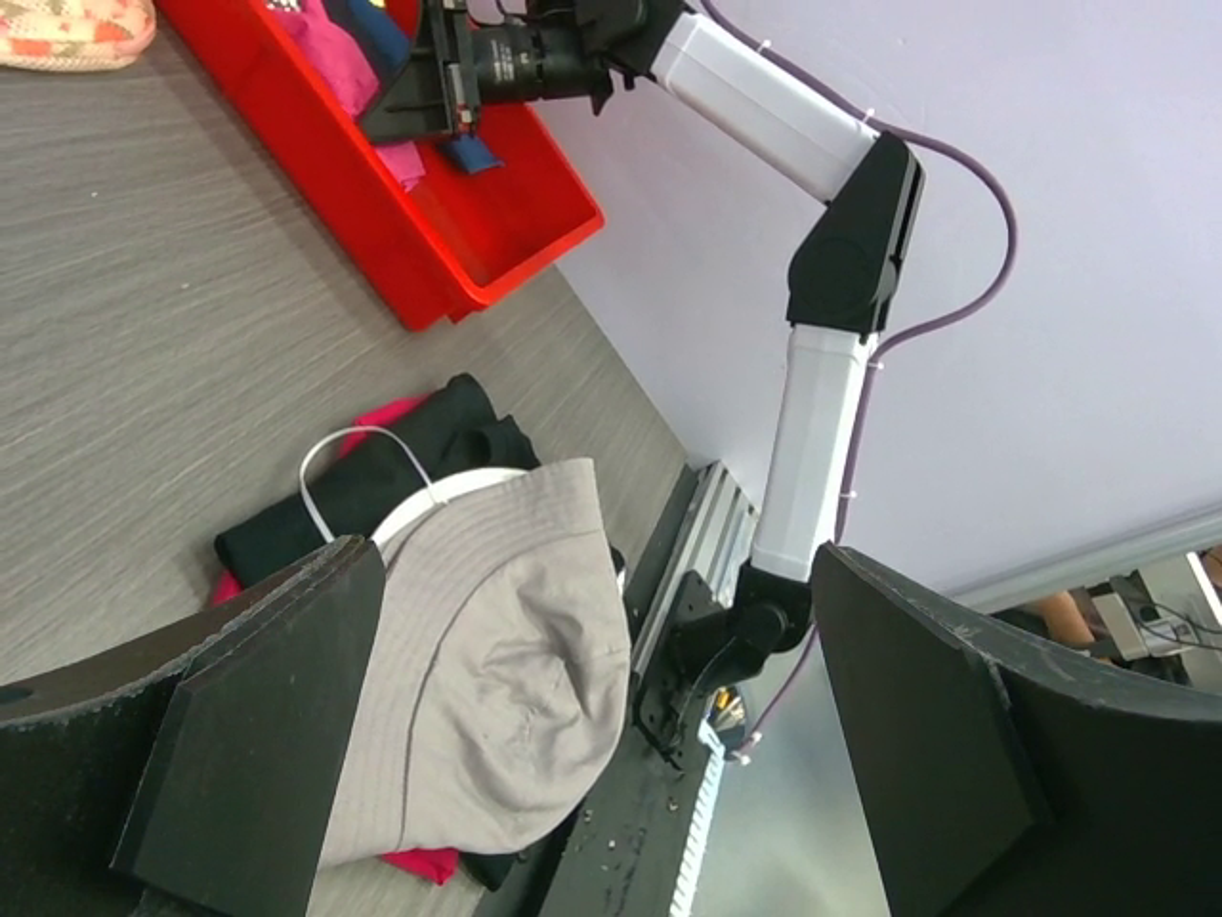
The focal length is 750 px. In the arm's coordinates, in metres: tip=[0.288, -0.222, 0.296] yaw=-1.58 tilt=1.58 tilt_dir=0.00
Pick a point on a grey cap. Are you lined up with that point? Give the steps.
Grey cap: pixel (493, 696)
Spot straight below the gripper: (73, 823)
Gap right in the picture: about 0.170 m
Gap up in the picture: about 0.094 m
Picture right, in the arm's axes = (cos(yaw), sin(yaw)) = (cos(-1.58), sin(-1.58)) = (-0.009, -1.000)
Picture up, in the arm's axes = (-sin(yaw), cos(yaw)) = (1.000, -0.009)
Move = gap right * picture right + gap up * picture up = 0.170 * (-0.009, -1.000) + 0.094 * (1.000, -0.009) = (0.092, -0.171) m
New position = tip + move = (0.288, -0.222) + (0.092, -0.171) = (0.380, -0.393) m
Distance to move = sqrt(0.092^2 + (-0.171)^2) = 0.194 m
Lined up (within 0.02 m)? 0.194 >= 0.02, so no
